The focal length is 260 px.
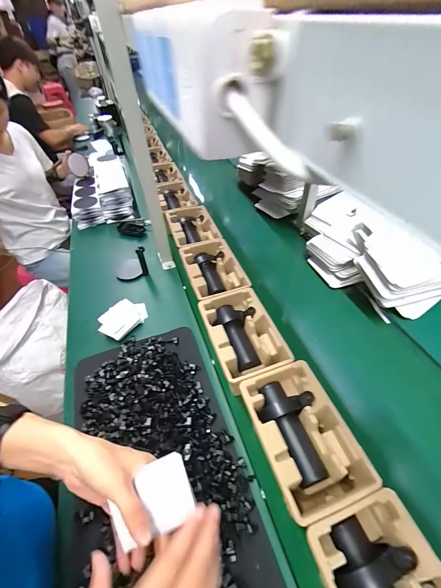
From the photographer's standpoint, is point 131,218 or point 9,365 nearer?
point 9,365

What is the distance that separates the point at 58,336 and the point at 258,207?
94.3 centimetres

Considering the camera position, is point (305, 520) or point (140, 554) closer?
point (140, 554)

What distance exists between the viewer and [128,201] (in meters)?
1.114

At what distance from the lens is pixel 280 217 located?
110.9 centimetres

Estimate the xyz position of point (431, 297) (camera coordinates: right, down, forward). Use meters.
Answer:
(0.599, 0.011, 0.749)

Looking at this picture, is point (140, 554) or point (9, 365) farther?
point (9, 365)

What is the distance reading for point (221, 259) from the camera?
780 mm

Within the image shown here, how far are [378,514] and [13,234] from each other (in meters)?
1.485

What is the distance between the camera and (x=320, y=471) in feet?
1.458

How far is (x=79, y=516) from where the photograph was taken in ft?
1.476

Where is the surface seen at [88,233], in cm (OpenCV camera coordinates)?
(-54.9, -25.0, 109.1)

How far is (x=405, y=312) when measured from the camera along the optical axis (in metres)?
0.729

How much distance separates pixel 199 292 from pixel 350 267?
0.498m

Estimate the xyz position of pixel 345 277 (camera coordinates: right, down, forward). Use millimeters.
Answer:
(398, -52, 838)

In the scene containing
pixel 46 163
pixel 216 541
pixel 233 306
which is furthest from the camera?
pixel 46 163

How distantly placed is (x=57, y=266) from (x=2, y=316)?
0.327 m

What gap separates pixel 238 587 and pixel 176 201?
43.57 inches

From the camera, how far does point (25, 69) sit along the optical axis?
168.2cm

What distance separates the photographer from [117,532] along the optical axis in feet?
0.881

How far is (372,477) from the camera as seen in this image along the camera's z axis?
1.358 feet

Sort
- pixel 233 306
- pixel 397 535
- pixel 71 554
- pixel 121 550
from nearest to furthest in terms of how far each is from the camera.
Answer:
pixel 121 550 < pixel 397 535 < pixel 71 554 < pixel 233 306

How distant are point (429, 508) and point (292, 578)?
0.603 m
